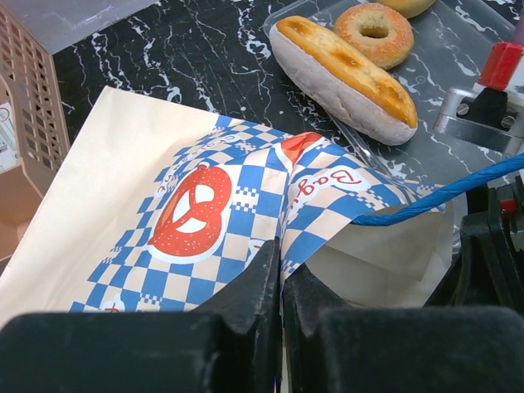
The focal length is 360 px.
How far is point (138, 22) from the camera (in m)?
0.530
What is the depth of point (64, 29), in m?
0.528
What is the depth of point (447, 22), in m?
0.455
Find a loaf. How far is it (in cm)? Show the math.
Pixel: (332, 72)
Opposite edges: (272, 27), (412, 134)
Apparent span = sqrt((412 - 272)^2 + (134 - 27)^2) = 176 px
Physical span ≈ 19.8 cm
Depth = focal length * physical span / apparent span = 360 * 19.8 / 176 = 40.5 cm
